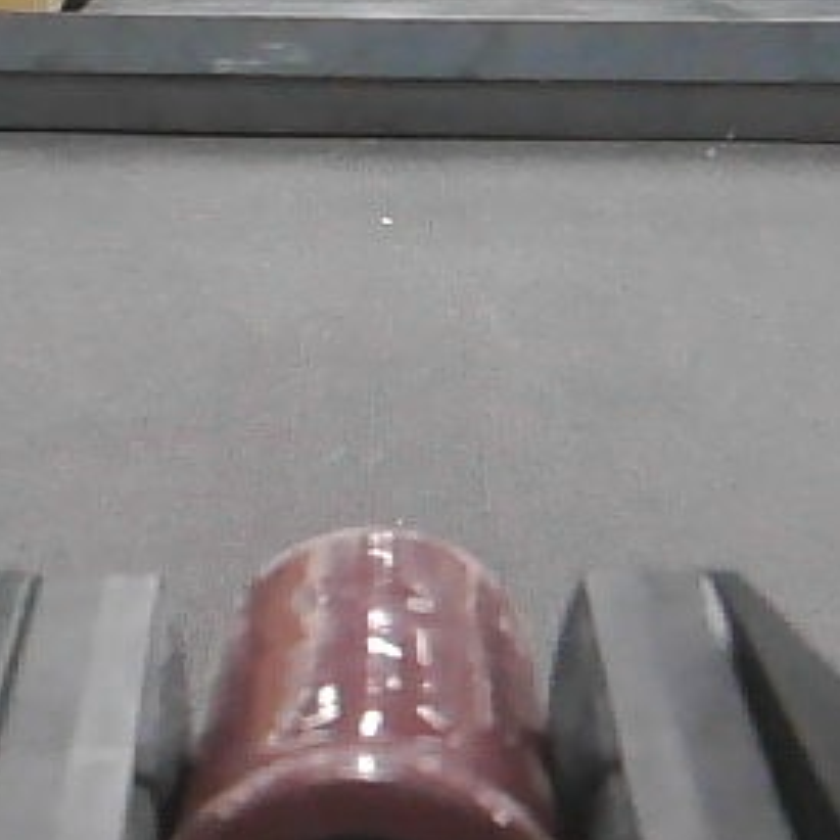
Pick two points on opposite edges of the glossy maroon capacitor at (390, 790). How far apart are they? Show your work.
Physical size ≈ 2.3 cm
Edges: (185, 790), (550, 790)
Size in the image = 550 - 185 = 365 px
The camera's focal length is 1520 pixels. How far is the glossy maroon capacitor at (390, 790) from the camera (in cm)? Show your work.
Distance from the camera = focal length * physical size / size in the image = 1520 * 2.3 / 365 = 9.6 cm
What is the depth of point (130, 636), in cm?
9.9
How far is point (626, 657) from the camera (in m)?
0.099
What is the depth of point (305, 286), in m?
0.744
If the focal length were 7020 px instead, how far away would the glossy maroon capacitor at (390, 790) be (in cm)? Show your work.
Distance from the camera = focal length * physical size / size in the image = 7020 * 2.3 / 365 = 44.2 cm
